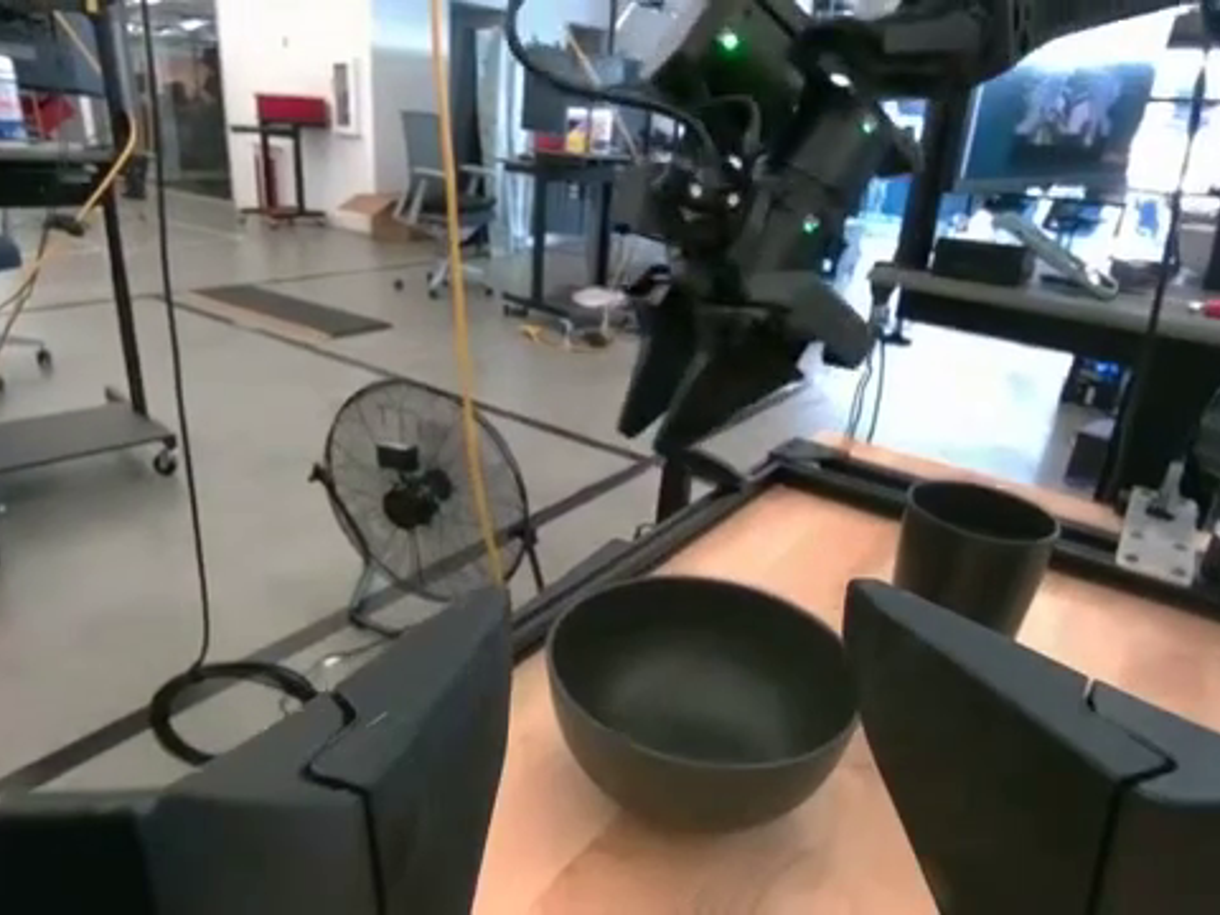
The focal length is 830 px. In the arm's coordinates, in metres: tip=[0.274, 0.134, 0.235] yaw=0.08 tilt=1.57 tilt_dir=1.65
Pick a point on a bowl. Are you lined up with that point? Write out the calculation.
Bowl: pixel (705, 692)
Where the gripper would land, going straight down: below the image
Offset right in the image ≈ 0.065 m
Offset up in the image ≈ 0.281 m
Image right, in the arm's axes = (cos(yaw), sin(yaw)) = (cos(0.08), sin(0.08)) = (0.997, 0.080)
Image up, in the arm's axes = (-sin(yaw), cos(yaw)) = (-0.080, 0.997)
Move = offset right × image right + offset up × image up = 0.065 × (0.997, 0.080) + 0.281 × (-0.080, 0.997) = (0.042, 0.285) m
New position = tip + move = (0.274, 0.134) + (0.042, 0.285) = (0.316, 0.419) m
Distance to move = √(0.042² + 0.285²) = 0.288 m
Lined up (within 0.02 m)? 0.288 ≥ 0.02, so no
